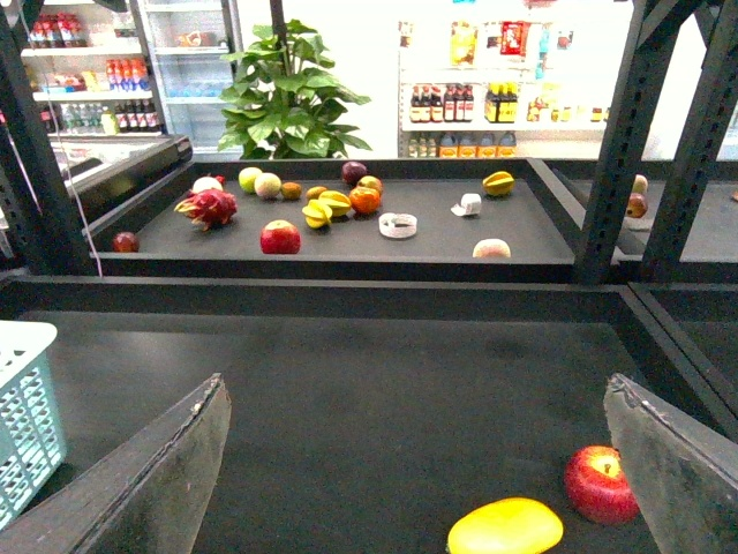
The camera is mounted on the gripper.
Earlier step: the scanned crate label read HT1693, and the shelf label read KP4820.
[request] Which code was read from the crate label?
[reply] HT1693
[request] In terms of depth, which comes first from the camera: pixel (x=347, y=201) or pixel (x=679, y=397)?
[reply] Pixel (x=679, y=397)
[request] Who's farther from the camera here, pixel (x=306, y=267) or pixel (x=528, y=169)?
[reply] Pixel (x=528, y=169)
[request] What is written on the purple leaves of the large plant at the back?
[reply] The plant's leaves are green, not purple, and no writing is visible on them.
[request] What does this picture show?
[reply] It shows a shop-like scene with dark display counters holding scattered fruit, a leafy green plant, and stocked shelves behind, with two gripper fingers in the foreground.
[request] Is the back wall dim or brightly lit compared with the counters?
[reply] The back wall is brightly lit, while the counters are dark.
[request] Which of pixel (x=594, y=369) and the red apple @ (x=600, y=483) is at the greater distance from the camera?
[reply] Pixel (x=594, y=369)
